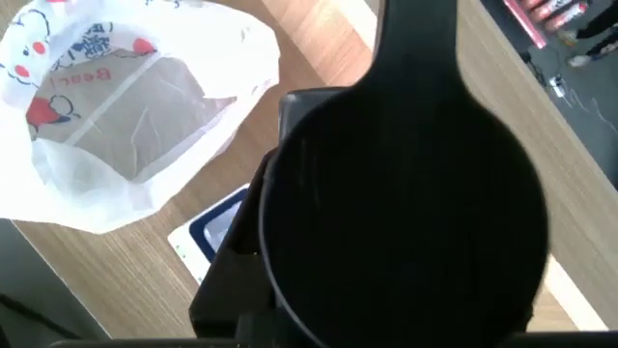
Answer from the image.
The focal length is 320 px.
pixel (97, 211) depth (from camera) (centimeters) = 31.4
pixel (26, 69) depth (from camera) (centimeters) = 32.2
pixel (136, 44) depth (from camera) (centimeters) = 38.4
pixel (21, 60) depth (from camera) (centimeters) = 31.9
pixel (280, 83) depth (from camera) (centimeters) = 47.9
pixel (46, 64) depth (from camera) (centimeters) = 33.6
